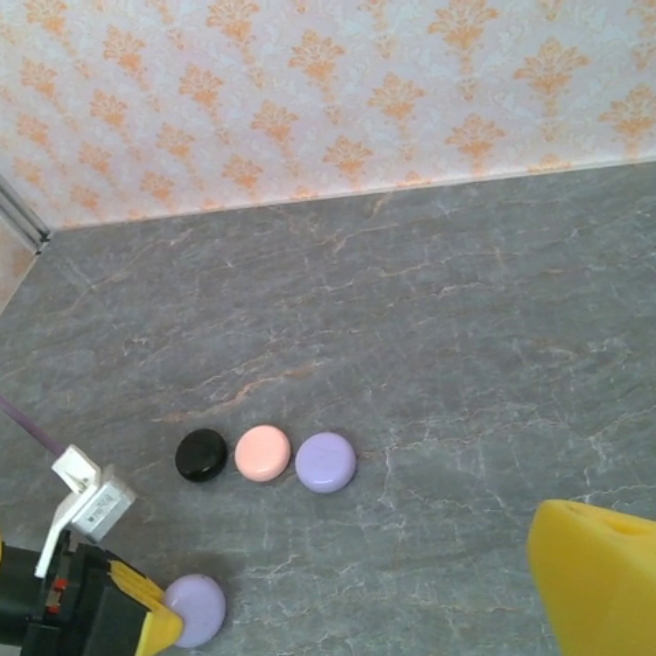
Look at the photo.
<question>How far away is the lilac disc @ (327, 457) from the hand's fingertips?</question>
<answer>about 34.6 centimeters</answer>
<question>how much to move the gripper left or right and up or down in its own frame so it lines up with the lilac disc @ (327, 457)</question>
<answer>right: 5.3 centimeters / down: 21.1 centimeters</answer>
